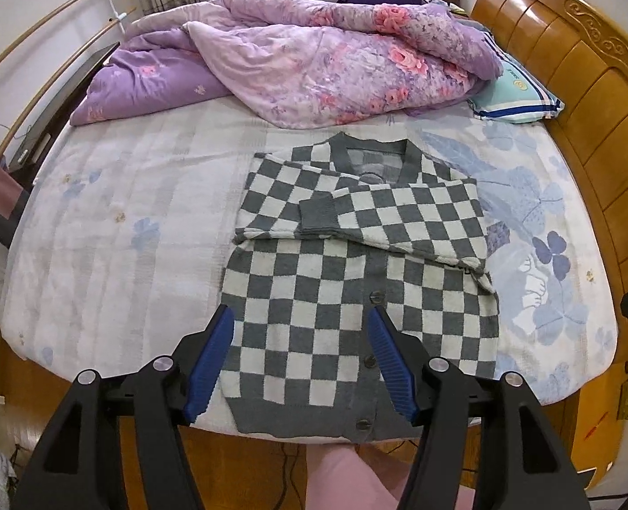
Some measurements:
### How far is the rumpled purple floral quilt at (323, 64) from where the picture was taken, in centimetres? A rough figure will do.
About 64 cm.

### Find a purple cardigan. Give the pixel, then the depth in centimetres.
Not in this picture.

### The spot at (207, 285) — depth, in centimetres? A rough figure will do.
About 52 cm.

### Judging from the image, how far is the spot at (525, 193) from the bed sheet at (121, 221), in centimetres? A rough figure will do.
About 110 cm.

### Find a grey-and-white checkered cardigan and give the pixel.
(345, 293)

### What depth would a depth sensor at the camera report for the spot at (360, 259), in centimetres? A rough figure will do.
About 51 cm.

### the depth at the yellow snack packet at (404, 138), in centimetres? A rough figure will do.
Yellow snack packet not found.

